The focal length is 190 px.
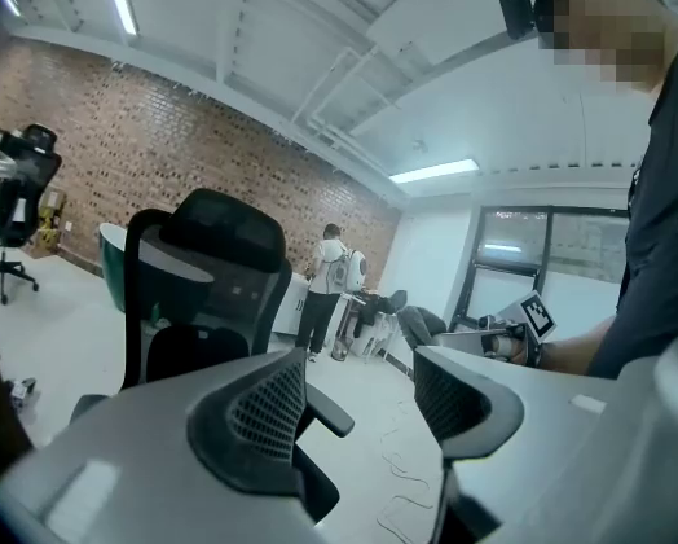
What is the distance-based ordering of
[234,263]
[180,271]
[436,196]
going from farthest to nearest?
[436,196] > [234,263] > [180,271]

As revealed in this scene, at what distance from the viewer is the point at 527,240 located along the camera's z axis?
1.826 metres

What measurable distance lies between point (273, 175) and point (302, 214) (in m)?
0.629

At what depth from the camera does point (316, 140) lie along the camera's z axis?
2369mm

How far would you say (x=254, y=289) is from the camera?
63.4 centimetres

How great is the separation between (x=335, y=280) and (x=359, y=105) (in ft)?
6.596

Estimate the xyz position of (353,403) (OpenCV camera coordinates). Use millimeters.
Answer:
(113, 1210, 1632)

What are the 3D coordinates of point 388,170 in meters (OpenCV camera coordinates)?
(0.712, -1.494, 2.582)

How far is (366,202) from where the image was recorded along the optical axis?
3048 millimetres

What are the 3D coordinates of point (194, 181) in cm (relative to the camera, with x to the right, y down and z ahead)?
(-168.4, -99.2, 187.9)

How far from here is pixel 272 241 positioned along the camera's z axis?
1.941 feet

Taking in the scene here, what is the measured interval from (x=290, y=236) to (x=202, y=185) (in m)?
1.242

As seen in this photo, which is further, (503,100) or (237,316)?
(503,100)

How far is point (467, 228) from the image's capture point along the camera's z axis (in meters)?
2.295

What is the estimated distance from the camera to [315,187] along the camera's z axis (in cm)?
259.1

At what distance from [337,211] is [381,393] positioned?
2428mm

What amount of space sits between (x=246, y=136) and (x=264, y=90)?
688 millimetres

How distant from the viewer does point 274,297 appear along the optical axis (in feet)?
2.274

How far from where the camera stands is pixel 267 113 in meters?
2.014

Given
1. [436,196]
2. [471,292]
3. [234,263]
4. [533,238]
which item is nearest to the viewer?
[234,263]

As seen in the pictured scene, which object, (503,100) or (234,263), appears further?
(503,100)

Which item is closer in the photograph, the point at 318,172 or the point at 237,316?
the point at 237,316

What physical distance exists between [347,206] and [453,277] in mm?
1858
